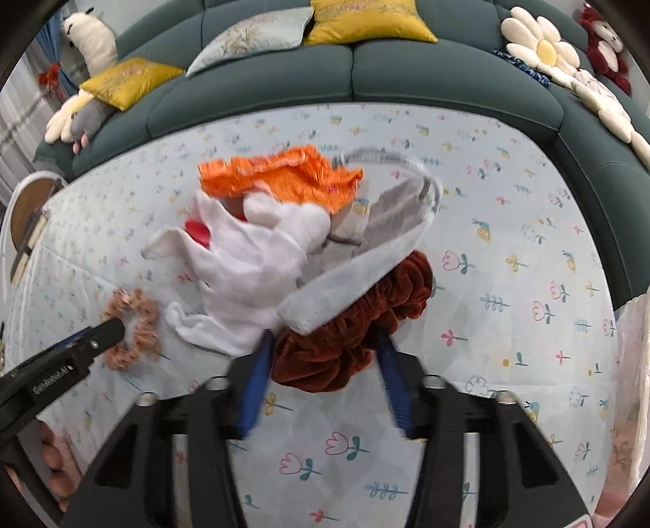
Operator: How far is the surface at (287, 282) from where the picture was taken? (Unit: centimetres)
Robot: 13 centimeters
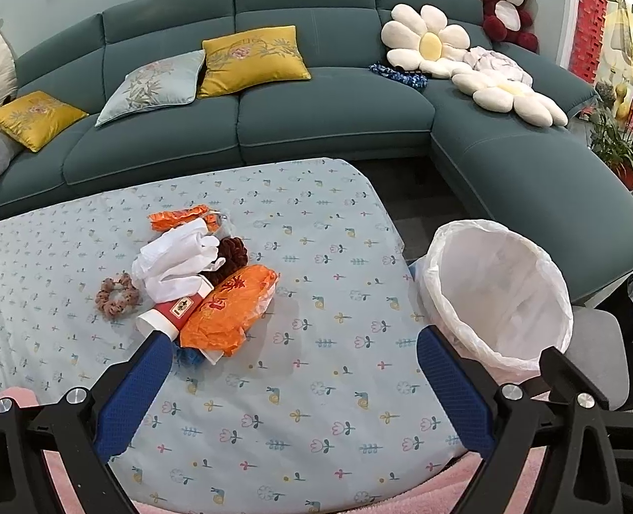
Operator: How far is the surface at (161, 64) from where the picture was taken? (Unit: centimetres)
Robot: 93 centimeters
